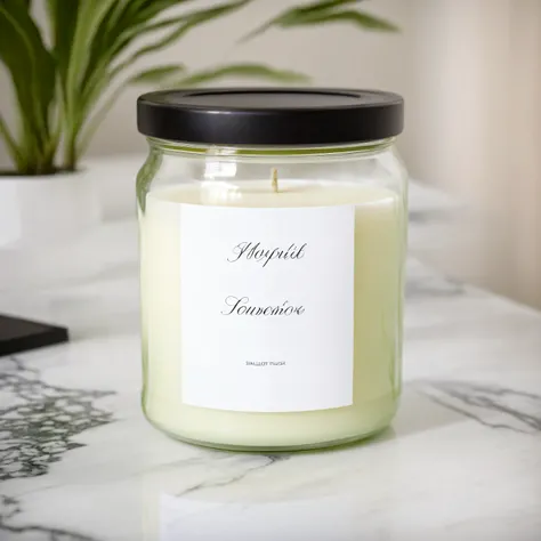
The black metal lid is at a depth of 46.6 centimetres.
Relative to the camera, the white rectangular label sits at a depth of 48.1 centimetres.
The range from the camera to the white wax candle is 49.9 centimetres.
In this image, the depth of the glass candle jar is roughly 47.9 centimetres.
